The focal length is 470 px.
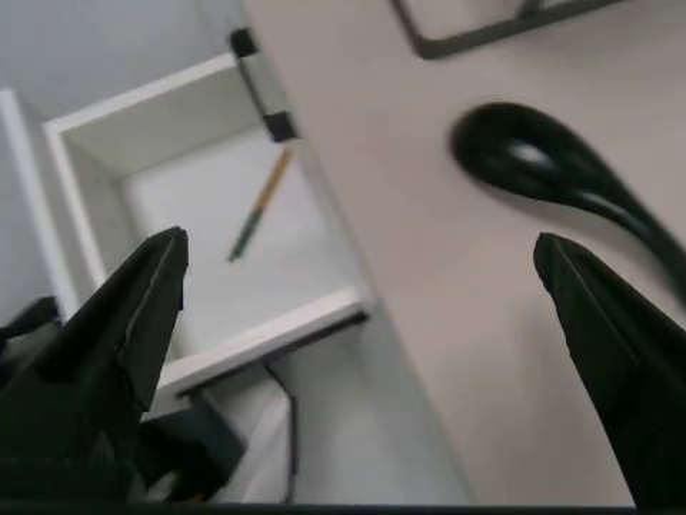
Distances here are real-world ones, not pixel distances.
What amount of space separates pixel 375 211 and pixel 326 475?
2.254 feet

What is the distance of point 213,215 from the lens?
0.643 meters

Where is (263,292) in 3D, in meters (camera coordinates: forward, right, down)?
(0.623, -0.107, 0.046)

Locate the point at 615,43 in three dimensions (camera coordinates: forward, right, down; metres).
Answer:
(0.261, 0.150, -0.118)

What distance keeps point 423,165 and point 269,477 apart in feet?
2.077

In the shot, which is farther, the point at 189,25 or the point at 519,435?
the point at 189,25

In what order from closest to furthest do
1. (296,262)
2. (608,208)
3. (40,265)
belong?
(608,208) < (296,262) < (40,265)

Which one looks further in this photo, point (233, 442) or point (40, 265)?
point (40, 265)

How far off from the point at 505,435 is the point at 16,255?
115.8cm

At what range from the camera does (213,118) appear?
613 millimetres

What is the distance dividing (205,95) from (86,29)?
2.638ft

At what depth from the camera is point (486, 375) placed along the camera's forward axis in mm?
216

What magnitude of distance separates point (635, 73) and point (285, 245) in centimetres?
45.4

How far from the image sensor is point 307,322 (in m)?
0.494

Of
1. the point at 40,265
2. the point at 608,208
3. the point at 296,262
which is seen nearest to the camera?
the point at 608,208

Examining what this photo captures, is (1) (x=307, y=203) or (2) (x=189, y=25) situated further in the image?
(2) (x=189, y=25)

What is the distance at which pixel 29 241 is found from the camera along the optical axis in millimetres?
1037

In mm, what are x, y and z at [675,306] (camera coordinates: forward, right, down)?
(227, 158, 24)

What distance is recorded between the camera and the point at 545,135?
0.697ft

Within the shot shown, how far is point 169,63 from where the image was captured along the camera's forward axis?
1.094m

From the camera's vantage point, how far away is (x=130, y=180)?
652 mm

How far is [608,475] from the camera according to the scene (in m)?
0.210

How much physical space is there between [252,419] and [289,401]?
0.066 m
